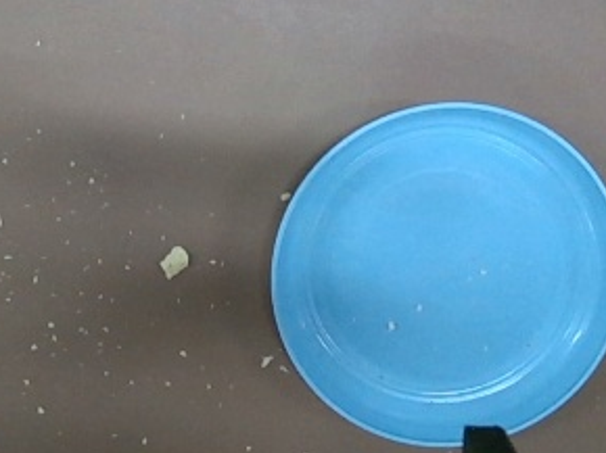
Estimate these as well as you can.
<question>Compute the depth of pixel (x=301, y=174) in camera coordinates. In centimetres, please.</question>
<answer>46.7 centimetres</answer>
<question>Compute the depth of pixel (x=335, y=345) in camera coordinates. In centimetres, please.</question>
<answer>48.1 centimetres</answer>
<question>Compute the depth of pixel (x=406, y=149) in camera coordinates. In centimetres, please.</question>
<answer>45.5 centimetres</answer>
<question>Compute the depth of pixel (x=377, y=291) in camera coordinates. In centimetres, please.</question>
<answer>47.7 centimetres</answer>
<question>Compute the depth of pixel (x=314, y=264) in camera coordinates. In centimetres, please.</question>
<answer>46.9 centimetres</answer>
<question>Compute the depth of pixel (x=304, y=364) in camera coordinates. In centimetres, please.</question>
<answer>47.2 centimetres</answer>
